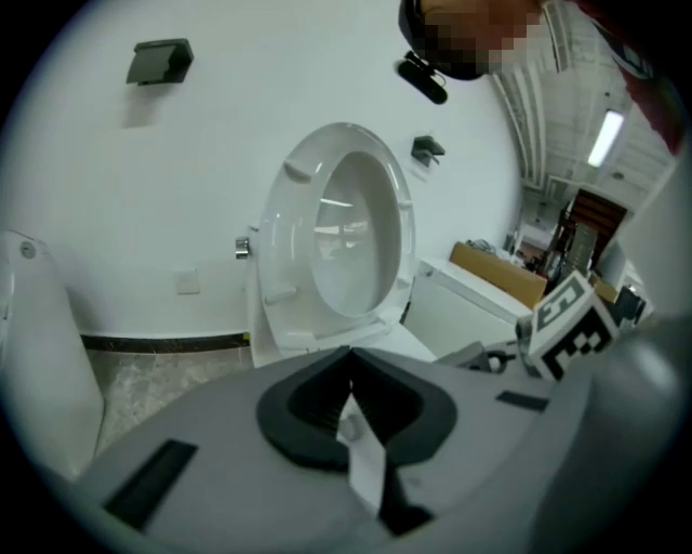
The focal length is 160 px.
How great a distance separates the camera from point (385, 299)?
1.172 feet

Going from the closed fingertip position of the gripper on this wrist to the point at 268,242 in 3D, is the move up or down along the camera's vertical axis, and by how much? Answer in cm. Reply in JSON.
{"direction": "up", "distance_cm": 9.7}

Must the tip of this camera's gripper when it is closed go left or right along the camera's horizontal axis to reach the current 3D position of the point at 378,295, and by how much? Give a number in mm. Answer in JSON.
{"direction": "right", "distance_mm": 65}

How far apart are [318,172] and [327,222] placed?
9.7cm

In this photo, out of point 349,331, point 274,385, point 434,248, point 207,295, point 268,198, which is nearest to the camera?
point 274,385

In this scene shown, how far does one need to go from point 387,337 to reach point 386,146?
45.7 cm

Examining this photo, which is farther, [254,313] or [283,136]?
[283,136]

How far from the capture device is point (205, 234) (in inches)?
16.49

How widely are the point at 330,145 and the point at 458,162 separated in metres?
1.234

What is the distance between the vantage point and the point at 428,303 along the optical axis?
2.760 feet

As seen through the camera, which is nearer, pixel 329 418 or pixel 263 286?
pixel 329 418

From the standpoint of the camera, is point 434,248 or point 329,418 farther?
point 434,248

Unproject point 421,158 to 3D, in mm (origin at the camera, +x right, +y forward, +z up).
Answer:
(392, 712, 608)

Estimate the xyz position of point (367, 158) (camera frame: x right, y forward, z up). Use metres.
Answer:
(0.040, 0.282, 0.228)

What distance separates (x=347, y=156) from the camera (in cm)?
25.9

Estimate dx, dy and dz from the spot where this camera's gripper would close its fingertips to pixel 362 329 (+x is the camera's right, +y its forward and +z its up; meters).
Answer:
(0.027, 0.239, -0.071)

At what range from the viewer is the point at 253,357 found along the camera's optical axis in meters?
0.262

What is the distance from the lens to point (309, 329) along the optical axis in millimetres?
278

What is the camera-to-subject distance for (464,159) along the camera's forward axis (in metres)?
0.931

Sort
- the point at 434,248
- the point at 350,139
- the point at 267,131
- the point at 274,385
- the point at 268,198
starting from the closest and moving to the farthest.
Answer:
the point at 274,385
the point at 268,198
the point at 350,139
the point at 267,131
the point at 434,248

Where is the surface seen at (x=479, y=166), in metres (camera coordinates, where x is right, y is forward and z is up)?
(1.215, 1.083, 0.986)

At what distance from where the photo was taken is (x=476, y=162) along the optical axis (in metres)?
1.032

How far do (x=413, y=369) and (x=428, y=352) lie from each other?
0.374m

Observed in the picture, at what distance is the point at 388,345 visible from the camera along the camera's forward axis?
0.371 m

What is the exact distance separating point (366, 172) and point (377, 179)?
3.0 centimetres

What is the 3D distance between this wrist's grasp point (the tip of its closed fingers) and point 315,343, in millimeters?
194

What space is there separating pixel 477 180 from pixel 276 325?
1.852 metres
